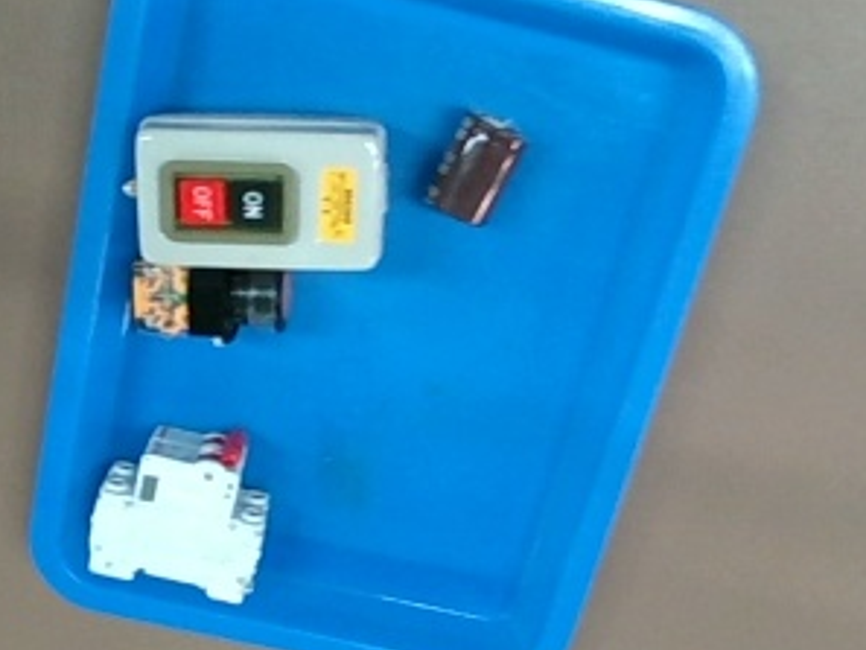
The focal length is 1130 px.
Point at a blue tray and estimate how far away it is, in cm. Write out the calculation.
Pixel: (447, 406)
Edge pixels: (76, 230), (666, 366)
Apparent span = √((666 − 76)² + (366 − 230)²) = 605 px
Real span ≈ 26.4 cm
Depth = focal length × real span / apparent span = 1130 × 26.4 / 605 = 49.3 cm
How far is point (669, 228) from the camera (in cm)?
48.7
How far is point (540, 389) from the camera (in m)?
0.53
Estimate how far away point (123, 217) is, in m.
0.48
